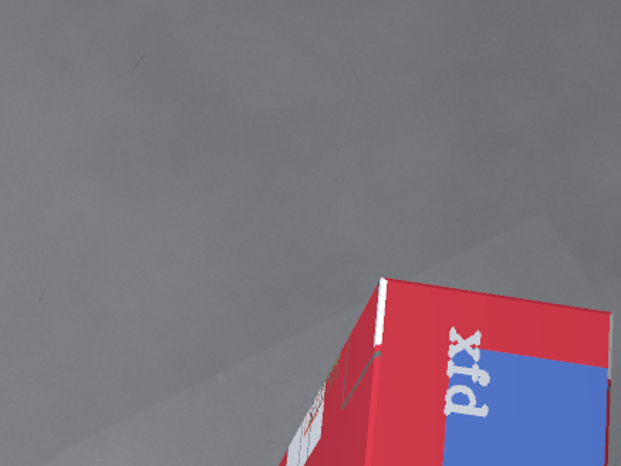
Compare the depth of the spot at (x=374, y=421) and the spot at (x=505, y=262). Which is farther?
(A) the spot at (x=505, y=262)
(B) the spot at (x=374, y=421)

(A)

Given the spot at (x=593, y=435) and the spot at (x=274, y=451), return the one farther from the camera.
(A) the spot at (x=274, y=451)
(B) the spot at (x=593, y=435)

(A)

Camera distance of the spot at (x=299, y=442)?
(A) 365.7 centimetres
(B) 168.2 centimetres
(C) 35.6 centimetres
(D) 77.4 centimetres

(C)

Find the depth of the spot at (x=326, y=445).
(A) 31.7 centimetres
(B) 19.9 centimetres
(C) 50.4 centimetres

(A)

Depth to the spot at (x=391, y=455), please.
(A) 15.2 centimetres
(B) 27.2 centimetres

(B)

What's the length of the vector from the spot at (x=374, y=421) to the spot at (x=326, y=445)?
(A) 4.5 centimetres
(B) 7.5 centimetres

(A)

how far between the spot at (x=593, y=435) and the spot at (x=505, y=262)
(A) 41.5 centimetres
(B) 21.3 centimetres

(B)

